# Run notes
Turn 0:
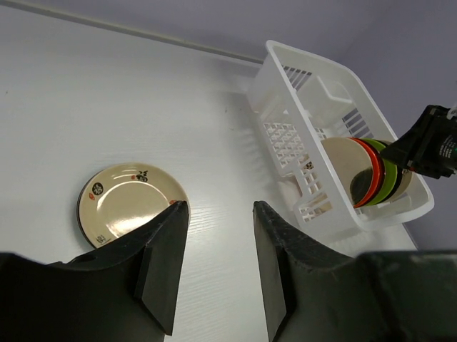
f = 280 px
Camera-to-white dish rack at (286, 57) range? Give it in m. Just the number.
0.619
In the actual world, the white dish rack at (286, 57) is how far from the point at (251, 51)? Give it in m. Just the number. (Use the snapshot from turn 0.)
0.210
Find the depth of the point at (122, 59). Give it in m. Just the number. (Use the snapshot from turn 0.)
0.547
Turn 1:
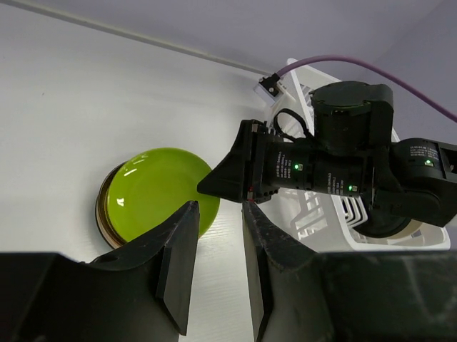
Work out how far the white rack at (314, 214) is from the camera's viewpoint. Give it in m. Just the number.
0.528
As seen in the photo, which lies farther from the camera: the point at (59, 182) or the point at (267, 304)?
point at (59, 182)
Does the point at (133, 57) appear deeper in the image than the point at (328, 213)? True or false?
True
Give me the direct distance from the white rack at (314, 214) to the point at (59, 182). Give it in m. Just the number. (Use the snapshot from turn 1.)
0.426
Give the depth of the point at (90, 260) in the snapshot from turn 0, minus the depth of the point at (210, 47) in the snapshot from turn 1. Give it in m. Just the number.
-0.647
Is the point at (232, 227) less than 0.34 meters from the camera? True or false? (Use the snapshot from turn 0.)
False
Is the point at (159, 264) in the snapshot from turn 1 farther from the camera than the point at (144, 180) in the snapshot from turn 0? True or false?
False
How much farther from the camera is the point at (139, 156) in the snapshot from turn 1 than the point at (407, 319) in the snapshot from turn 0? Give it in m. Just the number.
0.365
